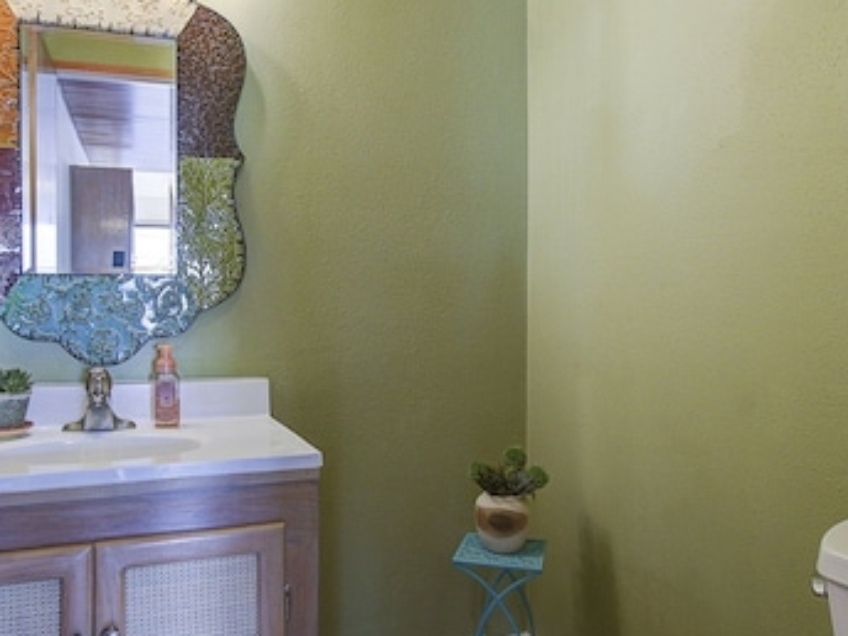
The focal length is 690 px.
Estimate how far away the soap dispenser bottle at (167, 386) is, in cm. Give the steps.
Edge pixels: (164, 343), (166, 428)
True size ≈ 20.2 cm
Size in pixels = √((166 - 164)² + (428 - 343)²) = 85 px
Depth = focal length · true size / size in pixels = 690 · 20.2 / 85 = 164.0 cm
